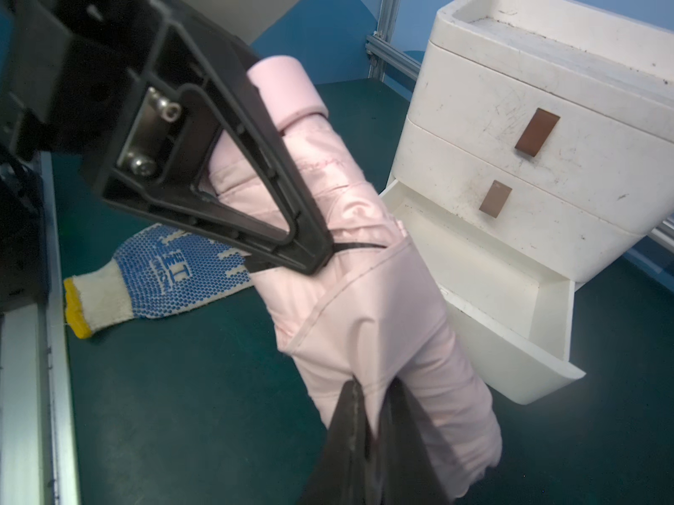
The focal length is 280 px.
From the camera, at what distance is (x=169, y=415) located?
262 mm

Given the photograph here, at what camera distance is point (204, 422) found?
0.26 meters

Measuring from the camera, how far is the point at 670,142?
19.4 cm

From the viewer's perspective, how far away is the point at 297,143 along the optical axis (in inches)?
4.09

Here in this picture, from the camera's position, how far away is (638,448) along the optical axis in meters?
0.28

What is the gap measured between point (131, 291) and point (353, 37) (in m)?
0.73

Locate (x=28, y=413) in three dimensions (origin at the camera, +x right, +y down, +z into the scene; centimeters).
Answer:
(-24.7, 12.1, 25.3)

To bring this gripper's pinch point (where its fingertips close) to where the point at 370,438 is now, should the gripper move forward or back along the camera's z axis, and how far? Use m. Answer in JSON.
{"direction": "back", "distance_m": 0.019}

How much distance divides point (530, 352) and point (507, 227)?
132mm

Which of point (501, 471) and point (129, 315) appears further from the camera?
point (129, 315)

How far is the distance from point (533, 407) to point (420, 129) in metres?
0.31

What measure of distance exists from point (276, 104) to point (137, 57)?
56 mm

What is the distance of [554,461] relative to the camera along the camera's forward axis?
0.27 metres

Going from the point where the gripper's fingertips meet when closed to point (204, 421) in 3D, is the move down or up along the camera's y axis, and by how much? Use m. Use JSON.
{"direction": "down", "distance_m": 0.090}

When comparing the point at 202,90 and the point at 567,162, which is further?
the point at 567,162

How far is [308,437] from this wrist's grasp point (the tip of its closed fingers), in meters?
0.20

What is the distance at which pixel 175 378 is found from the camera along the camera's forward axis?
11.05 inches

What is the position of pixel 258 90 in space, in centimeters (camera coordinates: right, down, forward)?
(-2.8, -5.5, 10.3)

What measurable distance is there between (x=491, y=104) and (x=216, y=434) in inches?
14.59

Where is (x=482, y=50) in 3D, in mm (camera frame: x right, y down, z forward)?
(130, -168, 238)

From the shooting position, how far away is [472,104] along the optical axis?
26.3 cm

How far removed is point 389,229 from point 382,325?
0.110 feet

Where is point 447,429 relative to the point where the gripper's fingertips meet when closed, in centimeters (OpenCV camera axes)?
(3.1, 1.1, 0.3)

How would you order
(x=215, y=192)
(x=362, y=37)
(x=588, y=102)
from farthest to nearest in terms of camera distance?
(x=362, y=37) → (x=588, y=102) → (x=215, y=192)

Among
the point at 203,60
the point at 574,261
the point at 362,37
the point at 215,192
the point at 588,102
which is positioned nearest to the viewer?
the point at 203,60

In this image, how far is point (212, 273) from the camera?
351 mm

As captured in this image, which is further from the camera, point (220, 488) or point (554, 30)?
point (554, 30)
